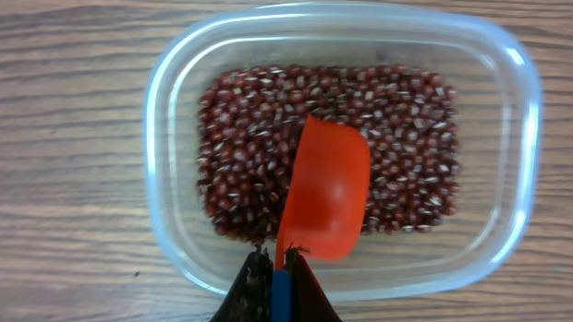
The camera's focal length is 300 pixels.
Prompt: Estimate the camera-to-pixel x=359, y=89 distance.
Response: ~16.0 centimeters

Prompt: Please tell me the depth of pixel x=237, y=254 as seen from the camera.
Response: ~19.5 centimeters

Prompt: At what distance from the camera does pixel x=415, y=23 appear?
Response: ~18.3 centimeters

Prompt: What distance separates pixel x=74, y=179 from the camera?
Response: ~18.1 centimeters

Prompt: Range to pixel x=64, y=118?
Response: ~17.6 centimeters

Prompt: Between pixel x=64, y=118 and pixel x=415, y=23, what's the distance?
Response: ~22.0 centimeters

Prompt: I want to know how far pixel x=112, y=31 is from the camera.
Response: ~17.1 centimeters

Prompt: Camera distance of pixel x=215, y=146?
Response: ~15.1 centimeters

